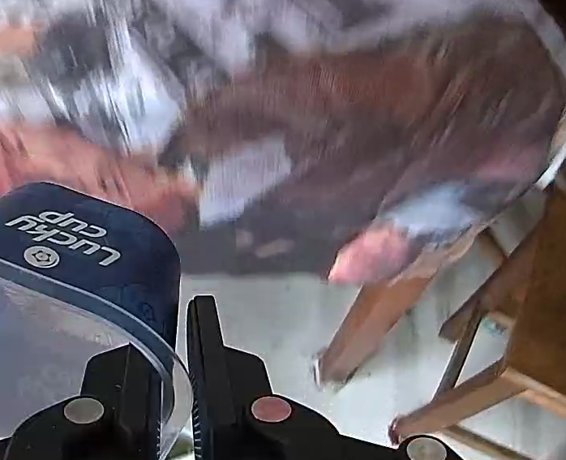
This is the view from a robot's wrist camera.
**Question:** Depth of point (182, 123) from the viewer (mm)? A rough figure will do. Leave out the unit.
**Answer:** 231

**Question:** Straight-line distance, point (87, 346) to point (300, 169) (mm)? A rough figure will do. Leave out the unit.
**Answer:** 162

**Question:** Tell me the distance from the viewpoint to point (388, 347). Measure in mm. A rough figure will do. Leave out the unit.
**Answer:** 921

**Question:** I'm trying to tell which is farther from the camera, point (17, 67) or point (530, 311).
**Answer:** point (530, 311)

